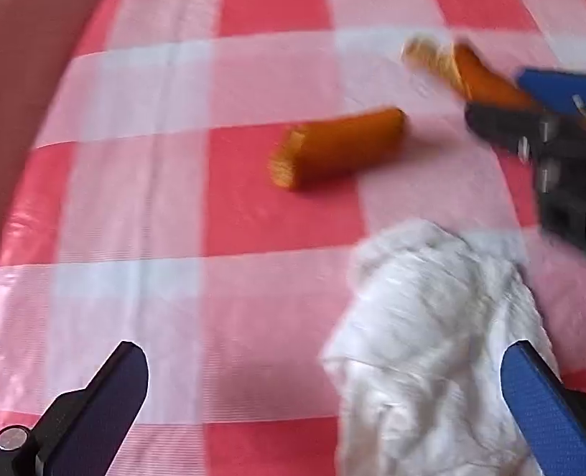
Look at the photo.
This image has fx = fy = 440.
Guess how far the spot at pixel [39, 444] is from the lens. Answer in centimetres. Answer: 7
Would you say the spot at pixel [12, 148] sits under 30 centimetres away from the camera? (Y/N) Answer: Y
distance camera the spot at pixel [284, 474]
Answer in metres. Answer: 0.11
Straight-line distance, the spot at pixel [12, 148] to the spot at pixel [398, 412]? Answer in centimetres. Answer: 19
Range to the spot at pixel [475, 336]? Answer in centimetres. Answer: 12
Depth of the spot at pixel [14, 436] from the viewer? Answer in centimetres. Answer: 7
